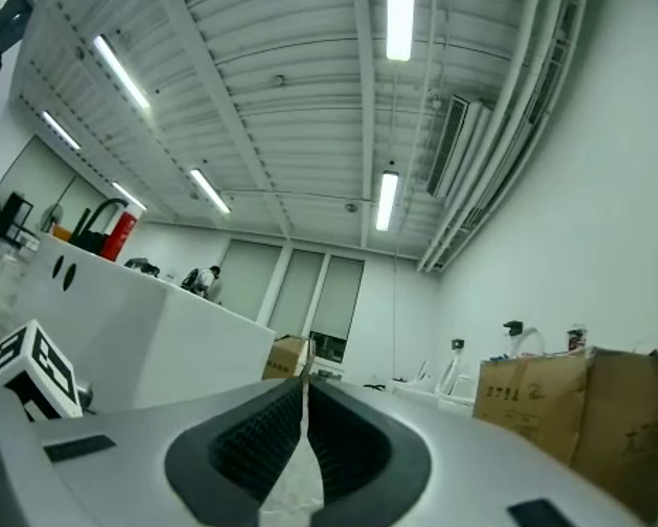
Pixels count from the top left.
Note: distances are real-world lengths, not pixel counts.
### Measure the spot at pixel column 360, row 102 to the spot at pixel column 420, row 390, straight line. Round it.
about 346 centimetres

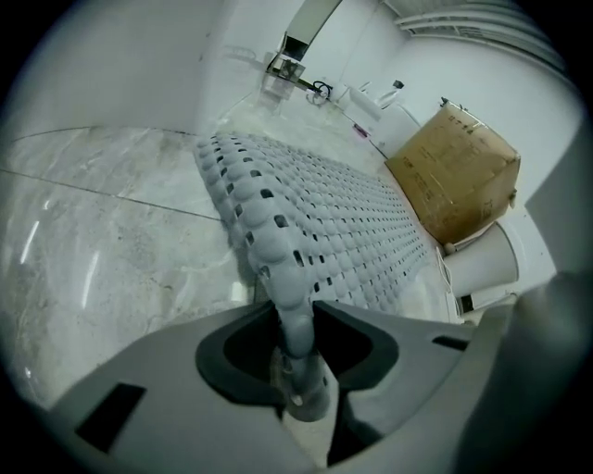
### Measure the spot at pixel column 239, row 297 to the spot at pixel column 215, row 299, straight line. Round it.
about 2 centimetres

